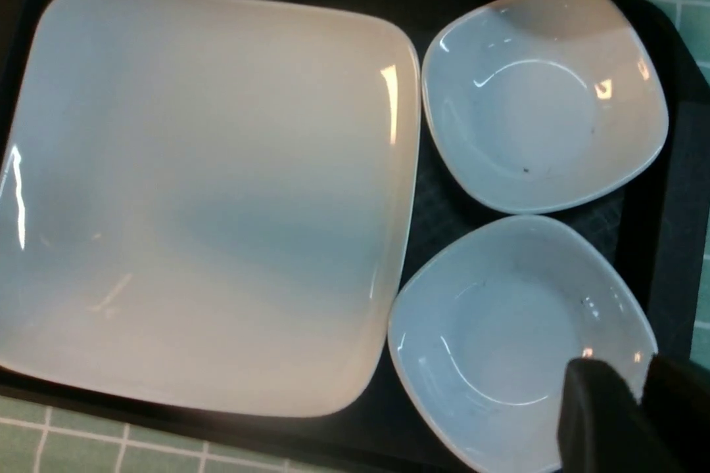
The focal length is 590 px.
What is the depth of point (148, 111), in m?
0.366
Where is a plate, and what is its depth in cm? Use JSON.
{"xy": [187, 281], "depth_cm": 35.0}
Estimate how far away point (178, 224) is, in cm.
35.7
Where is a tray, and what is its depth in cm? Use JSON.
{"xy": [642, 224], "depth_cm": 32.9}
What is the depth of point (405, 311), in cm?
32.9
